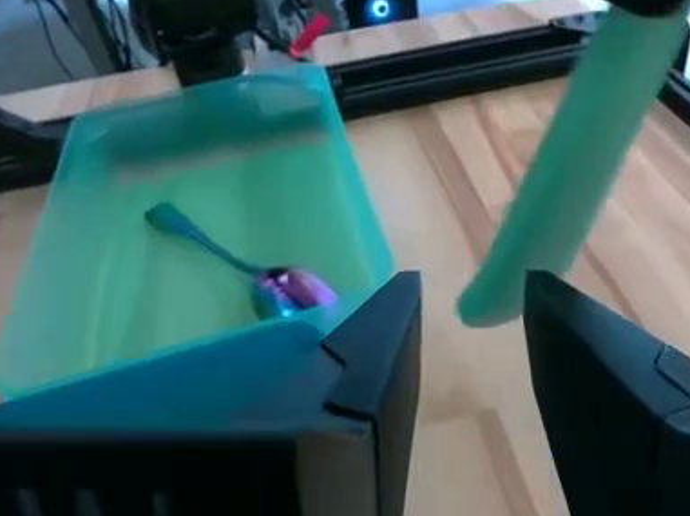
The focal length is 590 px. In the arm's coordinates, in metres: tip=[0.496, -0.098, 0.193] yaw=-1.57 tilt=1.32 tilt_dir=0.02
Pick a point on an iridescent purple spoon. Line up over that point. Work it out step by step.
Iridescent purple spoon: at (290, 290)
Spot straight below the gripper: below the image
Error right in the image: about -0.104 m
Error up in the image: about 0.169 m
Image right, in the arm's axes = (cos(yaw), sin(yaw)) = (cos(-1.57), sin(-1.57)) = (0.001, -1.000)
Image up, in the arm's axes = (-sin(yaw), cos(yaw)) = (1.000, 0.001)
Move = error right * image right + error up * image up = -0.104 * (0.001, -1.000) + 0.169 * (1.000, 0.001) = (0.169, 0.104) m
New position = tip + move = (0.496, -0.098) + (0.169, 0.104) = (0.665, 0.006) m
Distance to move = sqrt(0.169^2 + 0.104^2) = 0.198 m
Lined up to begin with (within 0.02 m)? 0.198 >= 0.02, so no
